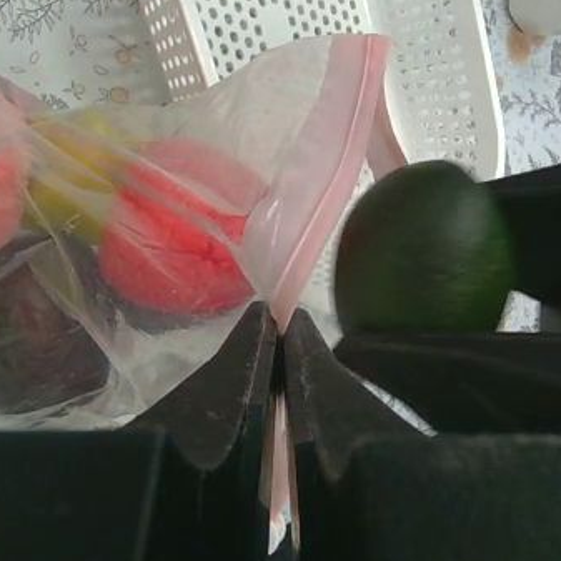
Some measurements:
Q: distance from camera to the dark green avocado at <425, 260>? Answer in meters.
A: 0.19 meters
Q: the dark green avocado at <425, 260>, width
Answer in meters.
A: 0.05 meters
